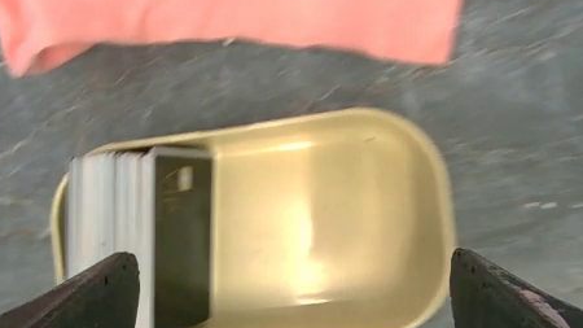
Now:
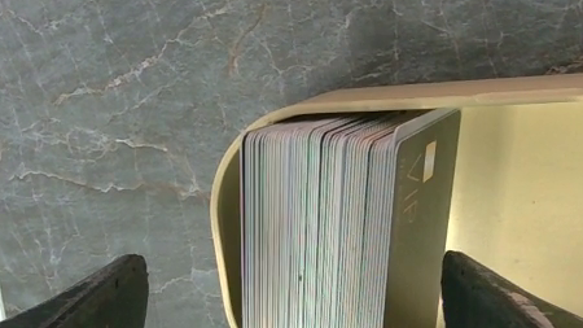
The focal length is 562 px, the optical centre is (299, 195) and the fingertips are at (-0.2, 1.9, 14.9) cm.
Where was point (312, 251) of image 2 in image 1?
[110, 234]
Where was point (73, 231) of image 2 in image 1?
out of view
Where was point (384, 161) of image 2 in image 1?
[147, 168]
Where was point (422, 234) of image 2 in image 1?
[185, 225]
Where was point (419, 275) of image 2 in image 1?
[185, 257]
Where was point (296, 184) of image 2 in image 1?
[99, 188]
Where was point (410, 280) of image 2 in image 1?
[176, 257]
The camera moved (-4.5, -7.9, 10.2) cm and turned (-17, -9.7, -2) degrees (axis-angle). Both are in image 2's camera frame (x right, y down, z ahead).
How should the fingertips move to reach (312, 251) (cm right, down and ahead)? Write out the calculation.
Same point in image 1: (110, 234)
Lens distortion: small
Without the rotation = (110, 234) rotated by (17, 9.7, 2) degrees = (210, 61)
Parallax in y = 61 - 251 = -190 px
Pixels from centre = 61 - 195 = -134 px
Depth = (focal length * move down - pixels from centre * move ahead) / parallax = (562 * (-7.9) - (-134) * 10.2) / (-190) = (-4439.8 - (-1366.8)) / (-190) = -3073 / (-190) = 16.2 cm
Right of the camera = (x - centre x) * depth / focal length = (312 - 299) * 16.2 / 562 = 0.4 cm
Down from the camera = (y - centre y) * depth / focal length = (251 - 195) * 16.2 / 562 = 1.6 cm
From the fingertips = (right, down, depth) - fingertips = (0.4, 1.6, 16.2) - (-0.2, 1.9, 14.9) = (0.6, -0.3, 1.3) cm
Between the fingers? maybe
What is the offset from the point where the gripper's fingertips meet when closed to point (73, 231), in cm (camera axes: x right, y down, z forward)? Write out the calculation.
Same point in image 1: out of view, so can't triangulate
Depth ~ 26.3 cm
Right of the camera = (x - centre x) * depth / focal length = (73 - 299) * 26.3 / 562 = -10.6 cm
Down from the camera = (y - centre y) * depth / focal length = (231 - 195) * 26.3 / 562 = 1.7 cm
From the fingertips = (right, down, depth) - fingertips = (-10.6, 1.7, 26.3) - (-0.2, 1.9, 14.9) = (-10.4, -0.2, 11.4) cm
Between the fingers? no
